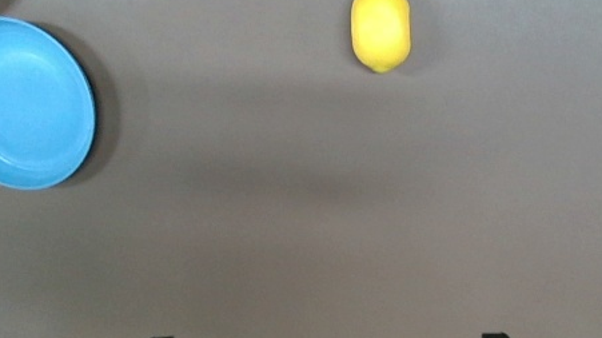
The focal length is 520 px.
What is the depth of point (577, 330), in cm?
59.1
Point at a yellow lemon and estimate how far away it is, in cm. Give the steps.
Position in the image: (381, 7)
Edges: (351, 25), (408, 22)
Apparent size = sqrt((408 - 351)^2 + (25 - 22)^2) = 57 px
Physical size: about 5.3 cm
Distance = focal length * physical size / apparent size = 520 * 5.3 / 57 = 48.4 cm
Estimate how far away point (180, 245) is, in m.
0.63
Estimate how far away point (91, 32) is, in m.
0.58
